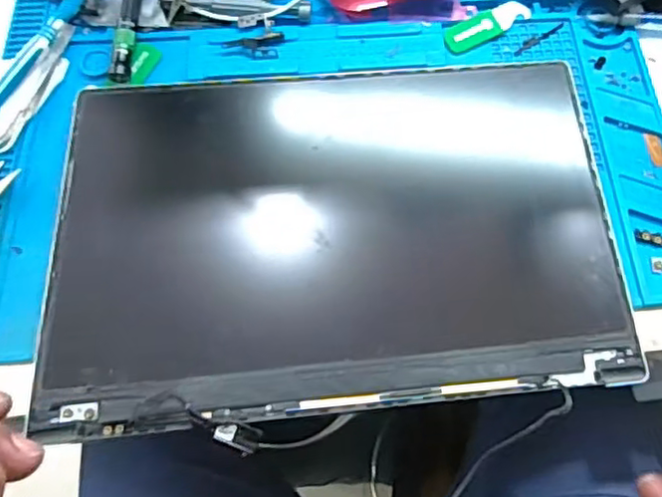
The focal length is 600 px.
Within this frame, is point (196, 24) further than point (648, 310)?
Yes

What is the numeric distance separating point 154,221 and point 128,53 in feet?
2.64

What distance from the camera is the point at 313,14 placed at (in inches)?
17.83

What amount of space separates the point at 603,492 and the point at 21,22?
1.899 feet

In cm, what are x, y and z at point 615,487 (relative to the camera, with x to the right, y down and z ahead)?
(22.7, 18.6, 48.6)

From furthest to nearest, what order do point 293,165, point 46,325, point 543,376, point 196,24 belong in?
point 293,165 → point 196,24 → point 46,325 → point 543,376

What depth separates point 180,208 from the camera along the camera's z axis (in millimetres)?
1210

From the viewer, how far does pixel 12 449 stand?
26.9 cm

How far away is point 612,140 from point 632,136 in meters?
0.02

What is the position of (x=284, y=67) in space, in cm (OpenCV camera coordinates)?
(-3.3, -13.3, 43.0)

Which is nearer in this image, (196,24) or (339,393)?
(339,393)

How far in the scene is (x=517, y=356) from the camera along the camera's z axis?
0.36 metres

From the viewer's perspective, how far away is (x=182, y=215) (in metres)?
1.23

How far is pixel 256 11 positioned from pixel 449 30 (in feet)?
0.49

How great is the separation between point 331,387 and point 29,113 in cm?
28.5

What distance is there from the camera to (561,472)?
0.50 meters

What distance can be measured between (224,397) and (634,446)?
334mm

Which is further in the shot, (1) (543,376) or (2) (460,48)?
(2) (460,48)

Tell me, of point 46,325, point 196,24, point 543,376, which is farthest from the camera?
point 196,24

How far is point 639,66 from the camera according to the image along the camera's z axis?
41.6cm

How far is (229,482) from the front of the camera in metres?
0.58

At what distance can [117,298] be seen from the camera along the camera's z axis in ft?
3.99

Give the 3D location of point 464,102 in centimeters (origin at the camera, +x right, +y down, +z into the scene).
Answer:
(23.7, -26.0, 101.7)
